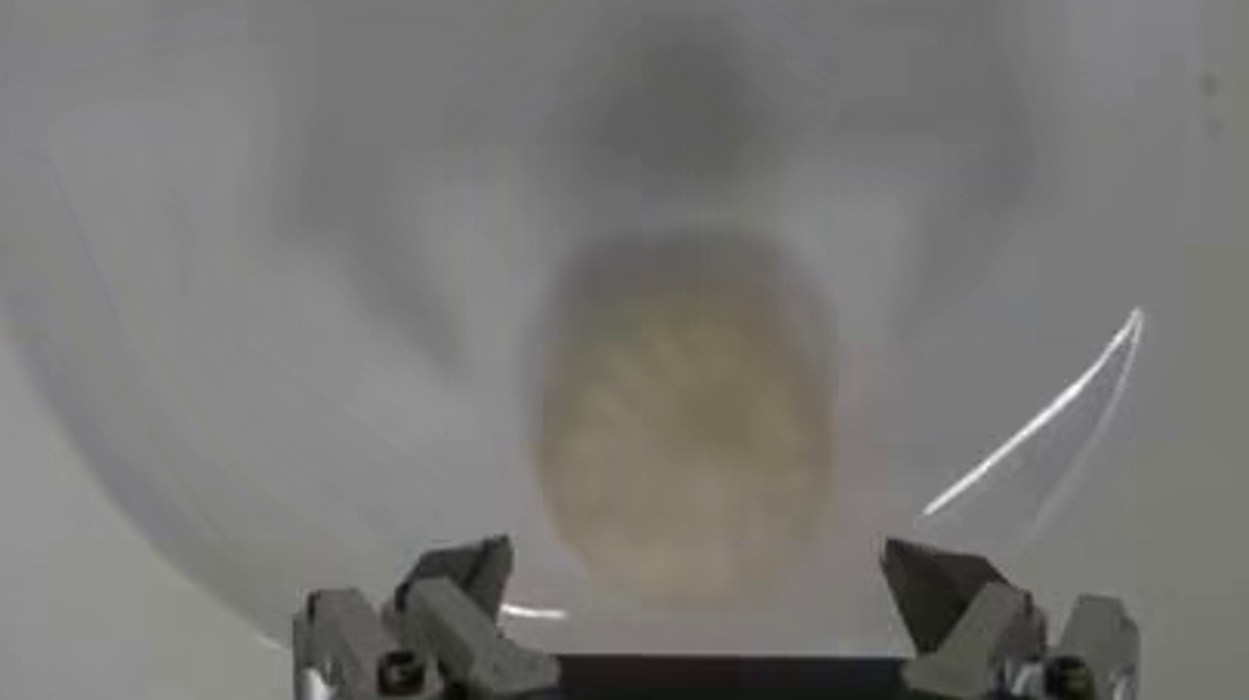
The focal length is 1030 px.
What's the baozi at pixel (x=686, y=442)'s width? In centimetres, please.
Close to 8.3 cm.
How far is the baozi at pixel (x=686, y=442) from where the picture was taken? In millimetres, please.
Maybe 293 mm.
